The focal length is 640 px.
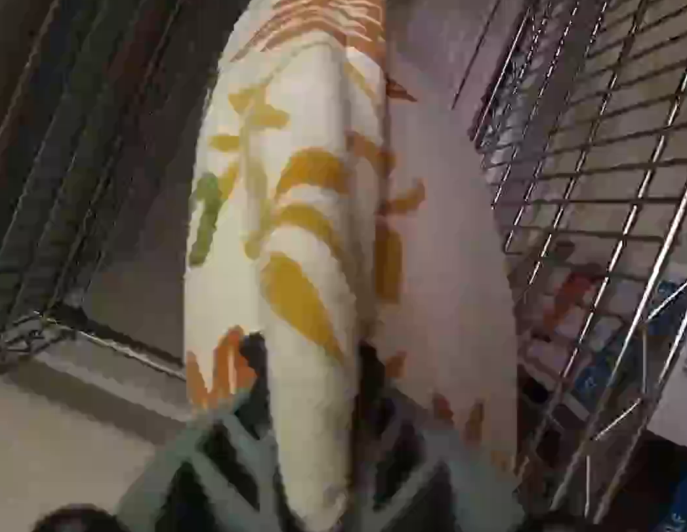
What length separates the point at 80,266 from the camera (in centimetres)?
69.0

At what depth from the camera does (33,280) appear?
1.893 ft

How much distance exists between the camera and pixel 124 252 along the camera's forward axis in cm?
83.0

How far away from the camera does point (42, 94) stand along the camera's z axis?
434mm

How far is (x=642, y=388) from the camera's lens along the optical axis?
280 mm

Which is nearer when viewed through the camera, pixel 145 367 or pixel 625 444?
pixel 625 444

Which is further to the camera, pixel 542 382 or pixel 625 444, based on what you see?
pixel 542 382

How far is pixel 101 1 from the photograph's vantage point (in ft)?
1.511

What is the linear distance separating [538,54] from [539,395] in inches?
21.55

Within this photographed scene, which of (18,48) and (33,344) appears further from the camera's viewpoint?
(33,344)

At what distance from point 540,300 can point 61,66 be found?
1.277 feet

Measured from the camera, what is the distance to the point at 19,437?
0.757 meters

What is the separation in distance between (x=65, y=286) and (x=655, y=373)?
1.945 ft

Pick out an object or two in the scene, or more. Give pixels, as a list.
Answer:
- cushion (300, 182)

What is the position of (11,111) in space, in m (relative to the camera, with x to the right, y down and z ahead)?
(-0.218, -0.101, 0.397)

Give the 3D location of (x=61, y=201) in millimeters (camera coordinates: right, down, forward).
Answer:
(-252, -57, 553)

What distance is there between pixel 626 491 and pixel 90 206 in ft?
1.801

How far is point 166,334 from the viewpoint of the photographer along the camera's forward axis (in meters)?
0.863
